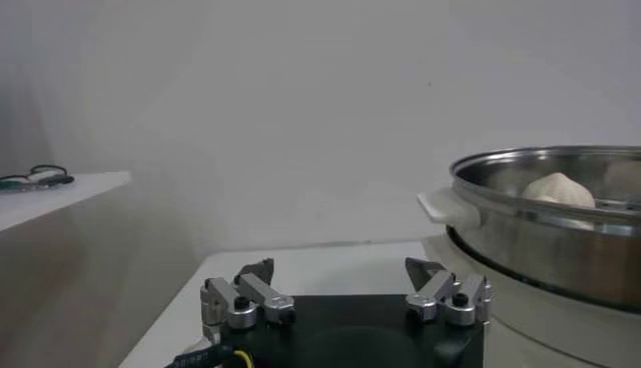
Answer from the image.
What's the z-distance of the spot at (15, 122) from the camera? Roughly is fine.
Answer:
Roughly 65 cm.
Depth to the spot at (573, 340), please. Roughly is fine.
Answer:
About 25 cm.
Distance from the spot at (123, 304) to the spot at (109, 178)? Roughly is fine.
Answer:
I'd say 38 cm.
how far away is the spot at (470, 54) from the camera in this shot
Roughly is fine.
Answer:
61 cm or so.
Distance, the spot at (506, 77) to the spot at (573, 340)? Roughly is fine.
Answer:
Estimated: 52 cm.
Along the viewing direction, how far away is the spot at (123, 304)? Roughly is fine.
Answer:
77 cm from the camera.
How far back from the lens is the spot at (109, 178)? Roughly is fine.
Answer:
Depth: 55 cm.
